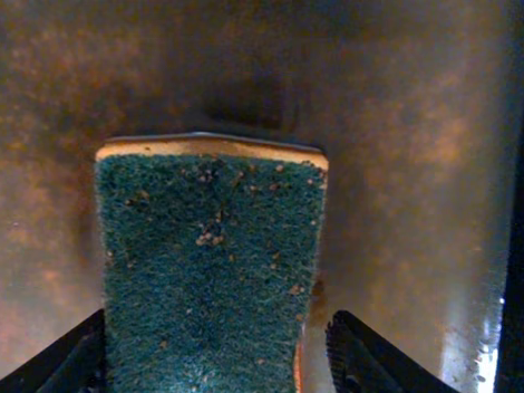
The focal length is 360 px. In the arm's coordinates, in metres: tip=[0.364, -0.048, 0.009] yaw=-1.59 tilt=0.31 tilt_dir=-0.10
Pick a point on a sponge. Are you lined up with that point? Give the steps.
Sponge: pixel (211, 257)
Where the gripper would land: (220, 330)
Offset right in the picture ≈ -0.002 m
Offset up in the picture ≈ 0.025 m
Picture right, in the arm's axes = (cos(yaw), sin(yaw)) = (cos(-1.59), sin(-1.59)) = (-0.019, -1.000)
Picture up, in the arm's axes = (-sin(yaw), cos(yaw)) = (1.000, -0.019)
Move = offset right × picture right + offset up × picture up = -0.002 × (-0.019, -1.000) + 0.025 × (1.000, -0.019) = (0.025, 0.002) m
Goal = tip + move = (0.364, -0.048) + (0.025, 0.002) = (0.389, -0.046) m
Distance to move = √(0.025² + 0.002²) = 0.025 m
Lined up (within 0.02 m)? 0.025 ≥ 0.02, so no
